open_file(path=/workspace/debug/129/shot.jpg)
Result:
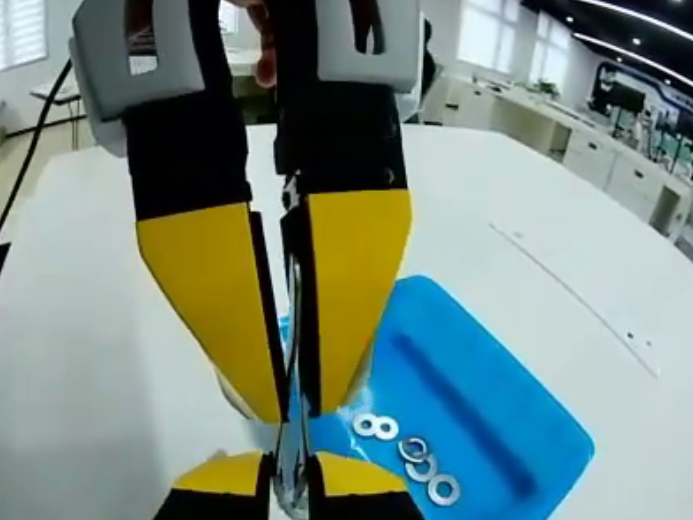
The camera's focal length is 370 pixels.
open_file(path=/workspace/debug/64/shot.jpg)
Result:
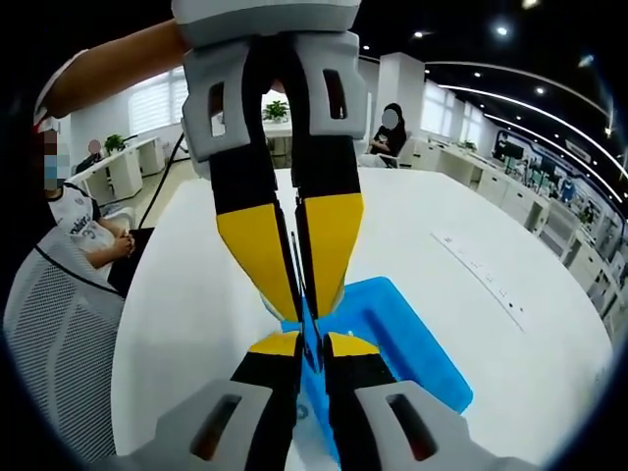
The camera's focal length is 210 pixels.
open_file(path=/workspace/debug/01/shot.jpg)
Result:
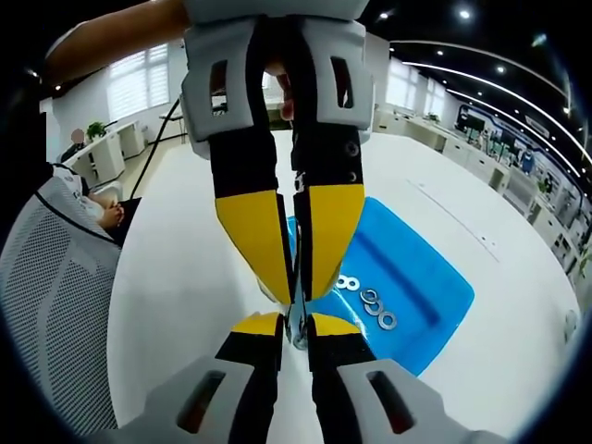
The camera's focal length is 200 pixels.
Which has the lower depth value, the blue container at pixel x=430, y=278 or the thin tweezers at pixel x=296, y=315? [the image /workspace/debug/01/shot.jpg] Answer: The thin tweezers.
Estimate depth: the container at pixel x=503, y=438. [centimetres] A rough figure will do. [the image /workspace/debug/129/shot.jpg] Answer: About 20 cm.
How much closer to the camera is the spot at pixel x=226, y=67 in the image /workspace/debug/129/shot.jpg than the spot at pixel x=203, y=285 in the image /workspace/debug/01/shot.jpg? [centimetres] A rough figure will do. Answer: 11 cm.
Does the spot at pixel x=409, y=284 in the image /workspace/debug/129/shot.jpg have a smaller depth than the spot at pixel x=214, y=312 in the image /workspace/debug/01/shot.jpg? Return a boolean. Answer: False
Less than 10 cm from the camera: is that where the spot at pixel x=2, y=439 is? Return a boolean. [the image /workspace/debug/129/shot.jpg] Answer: False
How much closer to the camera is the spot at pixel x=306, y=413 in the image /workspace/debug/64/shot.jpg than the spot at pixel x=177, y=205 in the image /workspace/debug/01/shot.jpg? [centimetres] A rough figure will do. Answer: 14 cm.
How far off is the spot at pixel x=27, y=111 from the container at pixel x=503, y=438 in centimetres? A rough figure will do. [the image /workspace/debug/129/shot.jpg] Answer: About 480 cm.
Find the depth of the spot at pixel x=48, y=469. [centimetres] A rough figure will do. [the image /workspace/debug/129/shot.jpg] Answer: About 13 cm.
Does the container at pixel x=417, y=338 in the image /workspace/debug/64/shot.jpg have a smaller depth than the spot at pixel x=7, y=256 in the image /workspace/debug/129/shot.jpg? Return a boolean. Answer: True
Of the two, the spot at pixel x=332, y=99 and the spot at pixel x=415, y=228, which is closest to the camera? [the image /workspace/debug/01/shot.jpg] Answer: The spot at pixel x=332, y=99.
